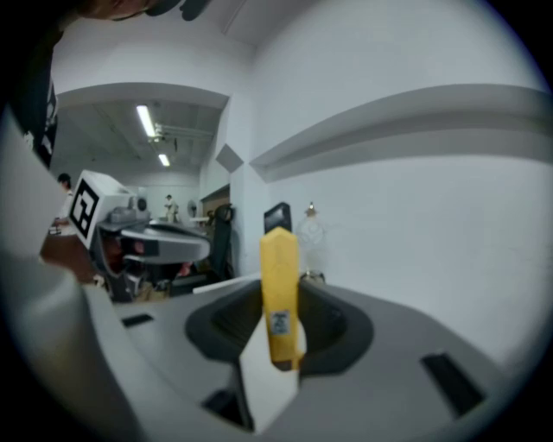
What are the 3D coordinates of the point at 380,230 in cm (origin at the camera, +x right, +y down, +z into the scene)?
(40.2, 5.8, 44.4)

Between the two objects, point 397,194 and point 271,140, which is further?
point 271,140

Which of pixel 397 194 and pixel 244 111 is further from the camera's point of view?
pixel 244 111

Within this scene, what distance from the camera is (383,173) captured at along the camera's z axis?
42.0 centimetres

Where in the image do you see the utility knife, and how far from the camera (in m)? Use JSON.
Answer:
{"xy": [279, 284], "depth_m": 0.103}

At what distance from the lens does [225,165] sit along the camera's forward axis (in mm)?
1170

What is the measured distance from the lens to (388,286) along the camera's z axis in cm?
40.5

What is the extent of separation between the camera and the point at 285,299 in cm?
10.2

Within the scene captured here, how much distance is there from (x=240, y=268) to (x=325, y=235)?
936 millimetres

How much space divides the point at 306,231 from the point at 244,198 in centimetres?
65.6

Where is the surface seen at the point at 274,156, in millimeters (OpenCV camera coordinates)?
(-41, -415, 854)

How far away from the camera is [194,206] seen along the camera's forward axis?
18.361ft

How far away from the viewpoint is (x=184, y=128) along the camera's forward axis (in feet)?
7.723

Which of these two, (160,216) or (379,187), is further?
(160,216)

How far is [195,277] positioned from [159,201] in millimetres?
6520

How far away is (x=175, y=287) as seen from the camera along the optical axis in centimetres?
66.5

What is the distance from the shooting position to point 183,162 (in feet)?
17.263

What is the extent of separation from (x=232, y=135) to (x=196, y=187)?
244.91 inches
